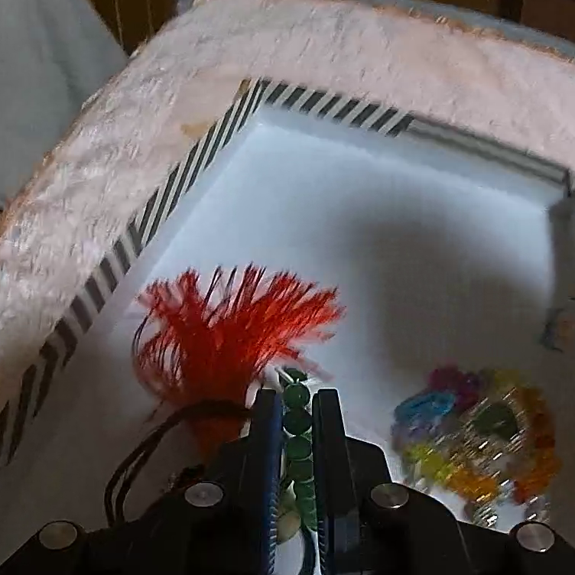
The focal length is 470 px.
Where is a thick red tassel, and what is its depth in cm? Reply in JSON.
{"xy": [199, 344], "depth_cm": 19.9}
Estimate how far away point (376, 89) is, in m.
0.364
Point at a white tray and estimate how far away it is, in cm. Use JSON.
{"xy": [449, 241], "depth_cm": 25.5}
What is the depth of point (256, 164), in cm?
28.1
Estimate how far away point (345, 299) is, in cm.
22.4
